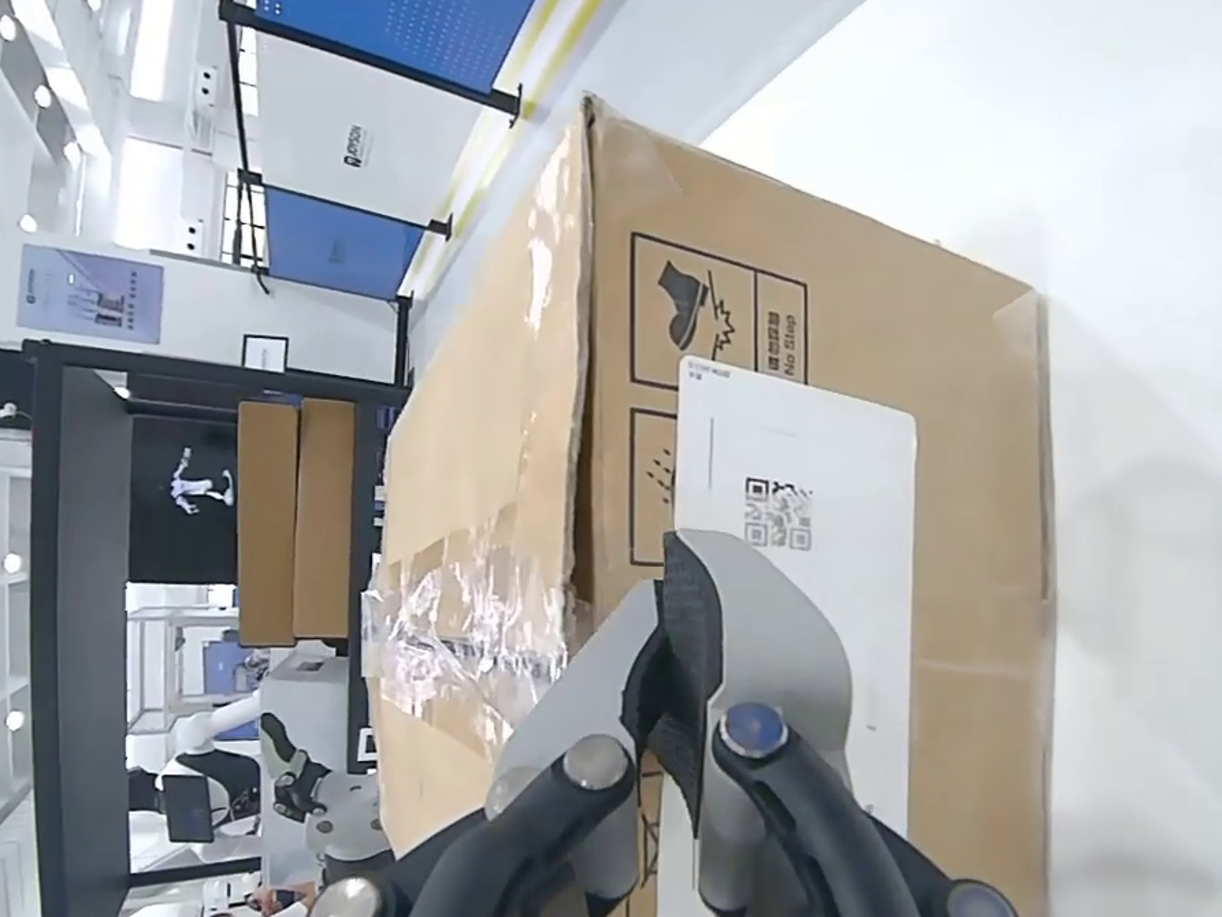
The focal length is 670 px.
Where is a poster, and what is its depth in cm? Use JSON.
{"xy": [71, 290], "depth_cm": 275.7}
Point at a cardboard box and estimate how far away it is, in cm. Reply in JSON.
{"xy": [266, 426], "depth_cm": 76.0}
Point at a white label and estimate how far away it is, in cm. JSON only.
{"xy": [790, 467], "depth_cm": 16.6}
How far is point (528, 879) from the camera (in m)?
0.071
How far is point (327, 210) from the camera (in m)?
2.783
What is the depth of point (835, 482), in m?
0.173
